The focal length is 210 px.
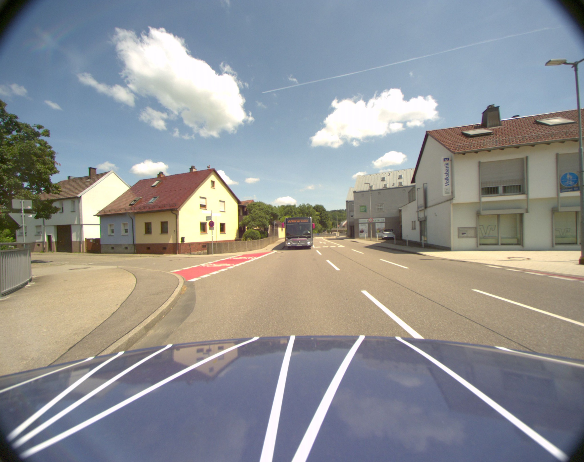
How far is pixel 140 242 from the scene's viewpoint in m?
21.3

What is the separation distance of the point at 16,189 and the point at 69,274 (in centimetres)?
804

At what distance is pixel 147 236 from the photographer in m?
20.9

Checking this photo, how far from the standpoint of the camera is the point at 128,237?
21789mm

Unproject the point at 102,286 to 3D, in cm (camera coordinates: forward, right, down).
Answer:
(650, -604, 168)

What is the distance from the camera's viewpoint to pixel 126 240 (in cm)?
2189

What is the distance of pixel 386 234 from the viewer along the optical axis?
30394 mm

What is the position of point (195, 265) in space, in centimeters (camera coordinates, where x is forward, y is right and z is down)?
(1193, -569, 187)

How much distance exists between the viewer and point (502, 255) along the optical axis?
11.4 metres

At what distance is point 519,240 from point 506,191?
301cm

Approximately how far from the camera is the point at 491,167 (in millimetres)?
12259

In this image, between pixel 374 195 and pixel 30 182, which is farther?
pixel 374 195

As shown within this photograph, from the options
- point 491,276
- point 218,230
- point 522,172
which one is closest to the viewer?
point 491,276

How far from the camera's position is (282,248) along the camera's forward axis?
2044 cm

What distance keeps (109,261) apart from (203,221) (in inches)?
330

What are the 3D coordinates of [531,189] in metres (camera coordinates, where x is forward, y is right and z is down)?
(11.61, 13.48, -2.48)

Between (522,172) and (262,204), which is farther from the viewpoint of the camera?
(262,204)

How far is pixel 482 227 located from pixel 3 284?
2067 centimetres

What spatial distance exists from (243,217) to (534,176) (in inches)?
1111

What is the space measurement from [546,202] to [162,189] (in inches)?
1241

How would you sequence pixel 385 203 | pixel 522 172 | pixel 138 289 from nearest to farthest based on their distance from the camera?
pixel 138 289 → pixel 522 172 → pixel 385 203

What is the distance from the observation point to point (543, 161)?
11.4m

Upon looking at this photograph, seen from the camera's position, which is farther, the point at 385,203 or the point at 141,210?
the point at 385,203
